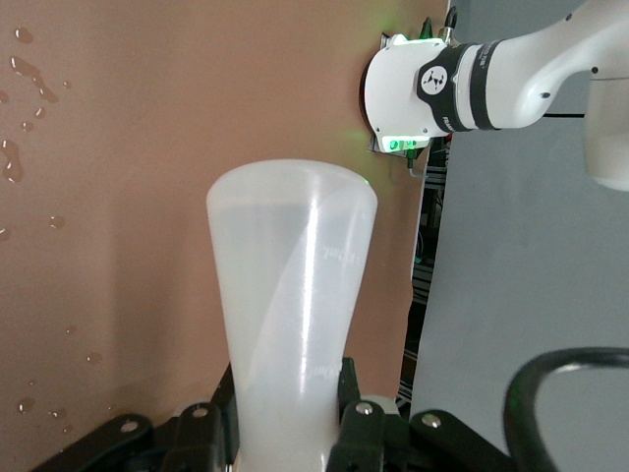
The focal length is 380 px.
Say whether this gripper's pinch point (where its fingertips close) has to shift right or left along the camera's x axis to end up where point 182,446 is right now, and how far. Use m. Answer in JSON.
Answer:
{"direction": "left", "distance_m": 0.023}

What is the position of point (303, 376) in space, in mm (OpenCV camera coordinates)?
(-5, 46, 127)

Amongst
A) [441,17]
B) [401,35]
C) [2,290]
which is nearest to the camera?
[2,290]

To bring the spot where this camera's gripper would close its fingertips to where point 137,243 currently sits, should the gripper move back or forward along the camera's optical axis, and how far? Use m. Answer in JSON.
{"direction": "forward", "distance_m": 0.217}

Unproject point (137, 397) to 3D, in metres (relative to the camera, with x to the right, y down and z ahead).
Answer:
(-0.196, 0.174, 0.410)

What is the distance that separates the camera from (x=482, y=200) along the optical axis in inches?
50.63

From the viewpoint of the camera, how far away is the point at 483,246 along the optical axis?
1.291m

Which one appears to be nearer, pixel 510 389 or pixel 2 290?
pixel 510 389

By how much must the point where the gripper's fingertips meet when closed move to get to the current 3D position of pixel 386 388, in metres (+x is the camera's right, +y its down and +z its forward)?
(0.163, 0.270, 0.662)

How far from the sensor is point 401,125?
1.901ft

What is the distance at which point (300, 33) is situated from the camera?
483 millimetres

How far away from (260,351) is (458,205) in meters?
1.332

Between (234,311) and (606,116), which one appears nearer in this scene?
(234,311)

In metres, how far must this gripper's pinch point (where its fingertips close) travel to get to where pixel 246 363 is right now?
0.038

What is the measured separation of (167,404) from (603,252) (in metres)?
1.177

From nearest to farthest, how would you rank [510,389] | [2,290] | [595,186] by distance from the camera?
[510,389] → [2,290] → [595,186]

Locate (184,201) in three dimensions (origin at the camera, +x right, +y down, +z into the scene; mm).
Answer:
(-143, -39, 409)

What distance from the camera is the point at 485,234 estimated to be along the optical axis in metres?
1.287

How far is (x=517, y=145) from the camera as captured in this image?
120.2 centimetres

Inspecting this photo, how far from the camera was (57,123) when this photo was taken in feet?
1.033

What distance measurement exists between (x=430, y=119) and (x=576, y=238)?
83.9 centimetres

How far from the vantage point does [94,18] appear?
1.051 ft

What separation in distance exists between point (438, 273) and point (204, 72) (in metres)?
1.200

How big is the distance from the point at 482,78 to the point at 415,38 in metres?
0.250

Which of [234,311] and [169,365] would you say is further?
[169,365]

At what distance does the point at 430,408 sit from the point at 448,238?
2.153 ft

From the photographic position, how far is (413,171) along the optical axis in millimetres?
746
